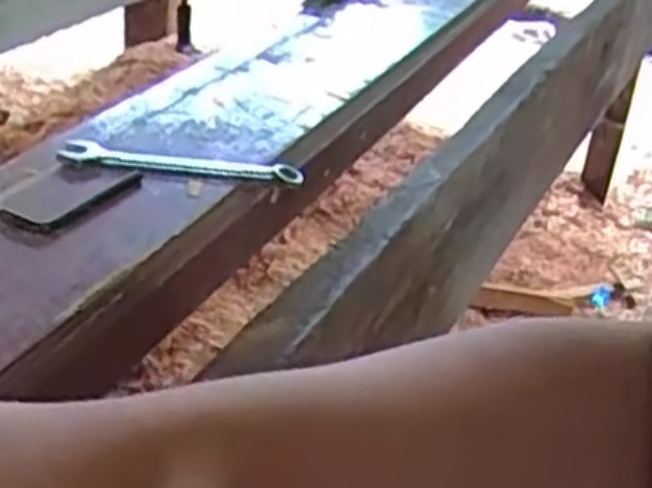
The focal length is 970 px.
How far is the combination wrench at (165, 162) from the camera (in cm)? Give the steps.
Edge pixels: (58, 149), (303, 176)
Physical size across the view ~ 13.2 cm
Apparent size = sqrt((303 - 58)**2 + (176 - 149)**2) = 246 px
Depth = focal length * physical size / apparent size = 970 * 13.2 / 246 = 52.0 cm
